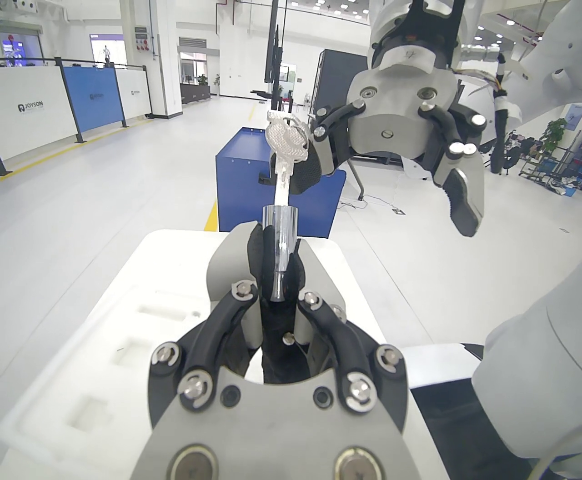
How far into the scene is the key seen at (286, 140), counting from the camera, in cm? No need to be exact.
13 cm.
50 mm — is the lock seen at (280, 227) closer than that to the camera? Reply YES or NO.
NO.
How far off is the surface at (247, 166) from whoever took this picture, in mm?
661 mm.
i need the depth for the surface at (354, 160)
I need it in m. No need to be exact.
4.25 m.
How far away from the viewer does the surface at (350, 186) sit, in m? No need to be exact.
3.01 m.
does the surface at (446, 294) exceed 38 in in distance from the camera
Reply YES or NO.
YES.
